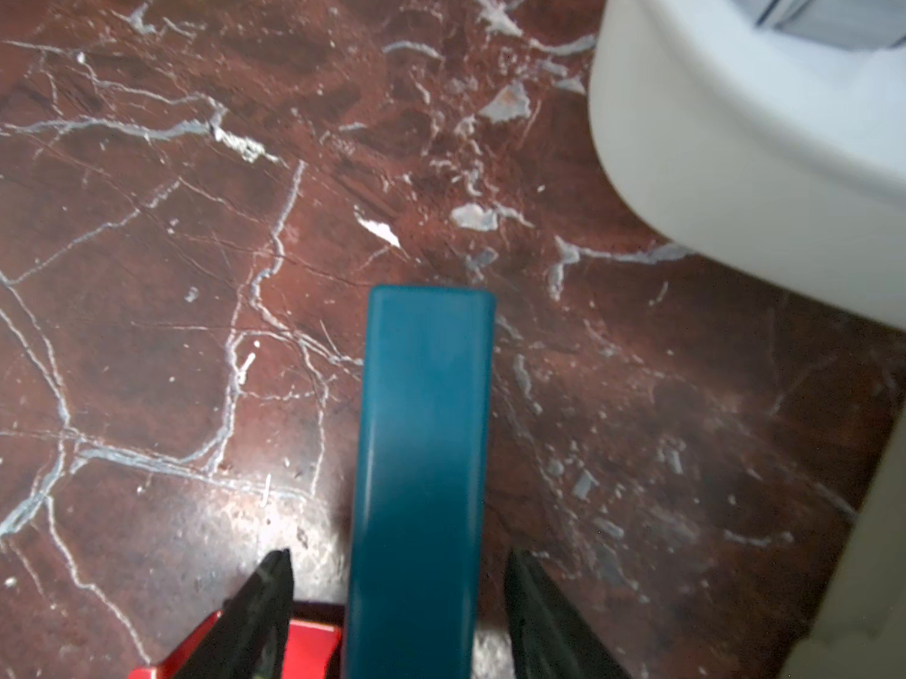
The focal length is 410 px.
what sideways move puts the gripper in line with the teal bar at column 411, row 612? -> 0.1 in to the right
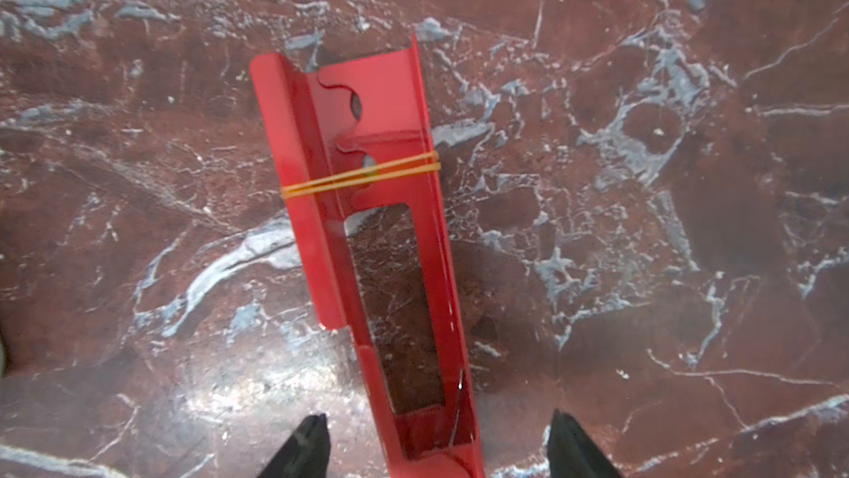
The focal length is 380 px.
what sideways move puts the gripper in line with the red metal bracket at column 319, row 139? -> 1.5 in to the left
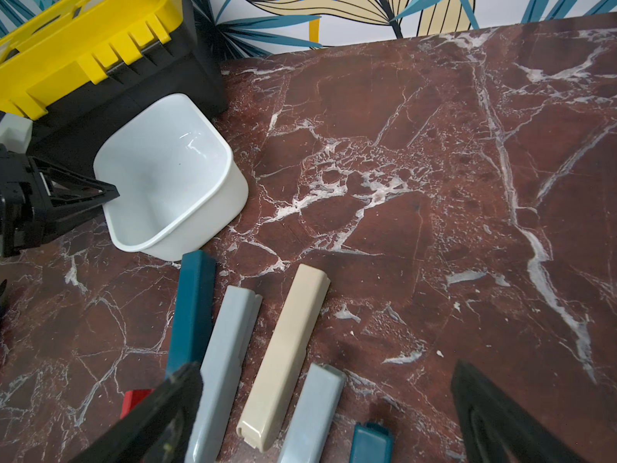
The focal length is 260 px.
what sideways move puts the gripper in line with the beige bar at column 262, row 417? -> 2.0 in to the left
